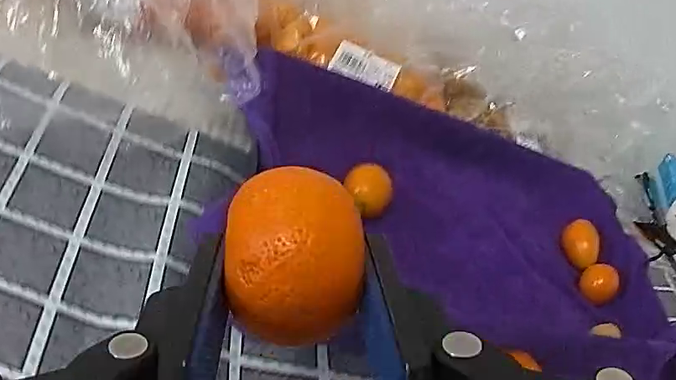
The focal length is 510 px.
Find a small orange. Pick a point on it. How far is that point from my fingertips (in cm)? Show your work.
Where the fingertips would meet: pixel (290, 249), depth ≈ 13.1 cm
Small orange: pixel (367, 184), depth ≈ 30.2 cm
Ahead = object depth - fingertip depth = 30.2 - 13.1 = 17.1 cm
Right of the fingertips ≈ 4.6 cm
Down from the fingertips ≈ 0.6 cm
Distance = sqrt(ahead^2 + right^2 + down^2) = sqrt(17.1^2 + 4.6^2 + 0.6^2) = 17.7 cm
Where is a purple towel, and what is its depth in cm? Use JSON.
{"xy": [479, 210], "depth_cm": 36.9}
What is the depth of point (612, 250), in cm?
36.1
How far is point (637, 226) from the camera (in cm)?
47.2
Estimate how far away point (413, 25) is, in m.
0.48
